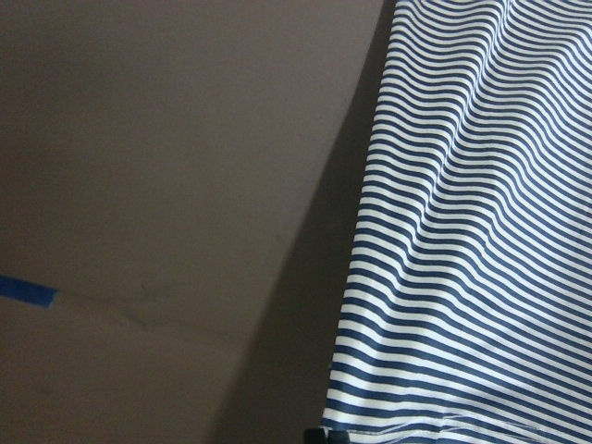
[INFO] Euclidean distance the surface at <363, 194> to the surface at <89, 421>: 7 inches.
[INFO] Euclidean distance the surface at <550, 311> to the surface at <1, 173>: 12 inches.
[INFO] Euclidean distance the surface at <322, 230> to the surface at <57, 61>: 7 inches.
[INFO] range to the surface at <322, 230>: 9 inches.
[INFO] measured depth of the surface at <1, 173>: 8 inches.
